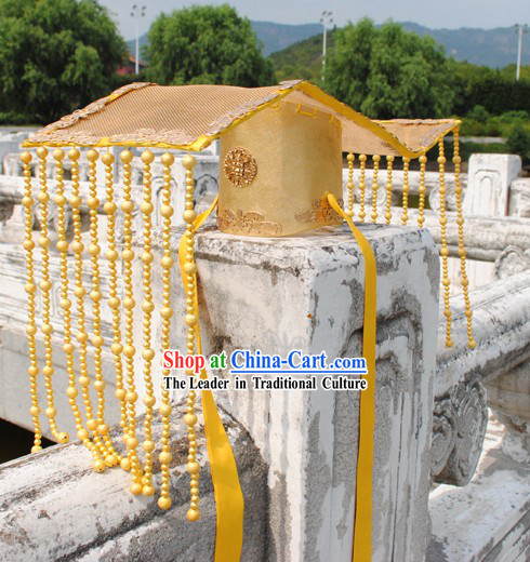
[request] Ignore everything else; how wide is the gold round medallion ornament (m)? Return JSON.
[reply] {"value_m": 0.05}
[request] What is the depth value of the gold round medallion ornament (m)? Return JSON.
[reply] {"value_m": 1.27}
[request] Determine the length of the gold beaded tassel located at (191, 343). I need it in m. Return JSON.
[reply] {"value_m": 0.40}
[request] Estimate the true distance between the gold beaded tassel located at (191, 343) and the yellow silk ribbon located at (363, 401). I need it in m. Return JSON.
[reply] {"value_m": 0.22}
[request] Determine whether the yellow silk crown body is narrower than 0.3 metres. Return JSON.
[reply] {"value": true}
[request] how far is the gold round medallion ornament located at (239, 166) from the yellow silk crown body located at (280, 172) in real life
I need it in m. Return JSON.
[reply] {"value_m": 0.05}
